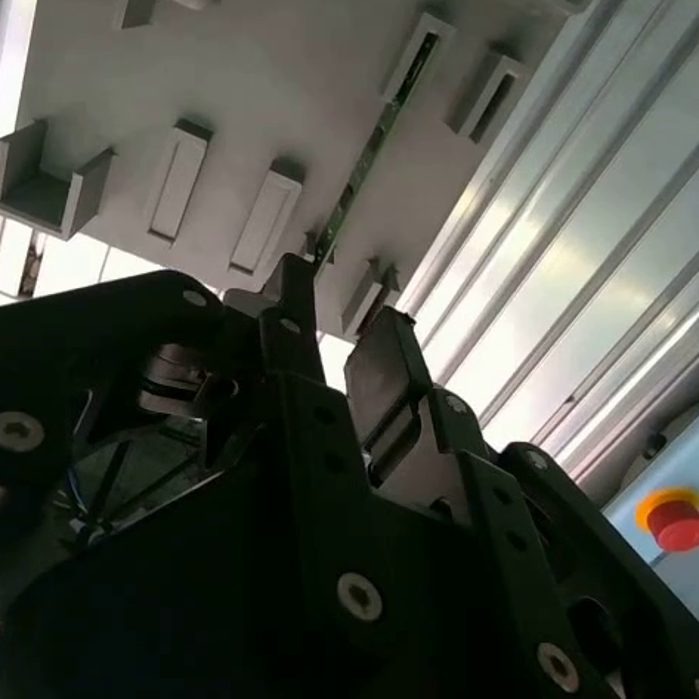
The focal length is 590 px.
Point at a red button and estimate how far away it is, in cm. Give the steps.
Location: (677, 525)
Edge pixels: (667, 502), (690, 548)
Size in the image = √((690 − 667)² + (548 − 502)²) = 51 px
Actual size ≈ 2.9 cm
Depth = focal length × actual size / size in the image = 590 × 2.9 / 51 = 33.5 cm
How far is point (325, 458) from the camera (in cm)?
8.1
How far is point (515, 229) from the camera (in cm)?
29.9
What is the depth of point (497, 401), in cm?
35.8
